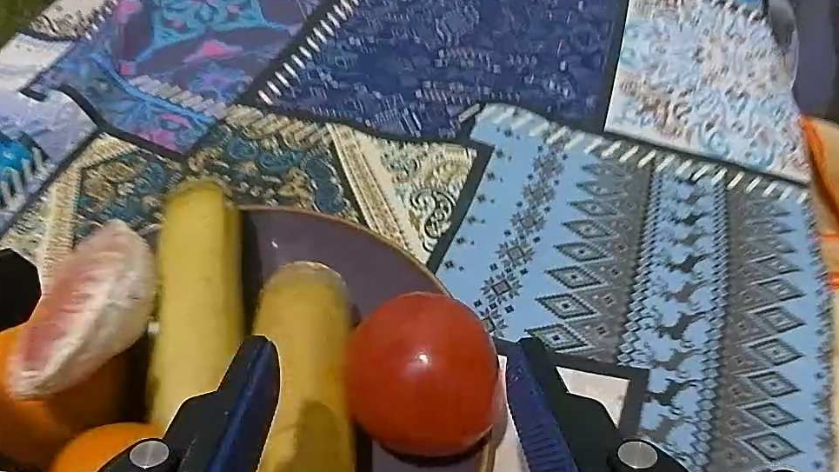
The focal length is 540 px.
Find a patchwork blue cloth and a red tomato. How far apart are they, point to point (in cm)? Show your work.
Patchwork blue cloth: pixel (455, 28), depth ≈ 34.0 cm
Red tomato: pixel (421, 361), depth ≈ 14.3 cm
Offset in the image plane ≈ 17.0 cm
Depth offset = 34.0 - 14.3 = 19.7 cm
Straight-line distance = sqrt(offset in the image plane^2 + depth offset^2) = sqrt(17.0^2 + 19.7^2) = 26.0 cm
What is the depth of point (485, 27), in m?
0.33
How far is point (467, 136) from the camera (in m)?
0.28
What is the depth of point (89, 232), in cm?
25.8
